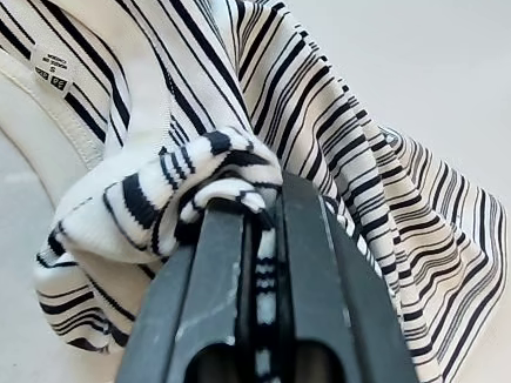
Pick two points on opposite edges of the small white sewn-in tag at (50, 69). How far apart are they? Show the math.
Real size ≈ 1.1 cm
Edges: (45, 81), (59, 53)
Size in the image = √((59 − 45)² + (81 − 53)²) = 31 px
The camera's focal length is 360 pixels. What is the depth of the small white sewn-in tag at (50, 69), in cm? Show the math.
Depth = focal length × real size / size in the image = 360 × 1.1 / 31 = 12.8 cm
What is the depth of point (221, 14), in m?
0.143
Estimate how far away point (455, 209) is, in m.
0.222
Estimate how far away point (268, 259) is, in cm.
6.7
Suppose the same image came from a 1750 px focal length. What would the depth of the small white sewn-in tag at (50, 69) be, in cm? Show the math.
Depth = focal length × real size / size in the image = 1750 × 1.1 / 31 = 62.1 cm
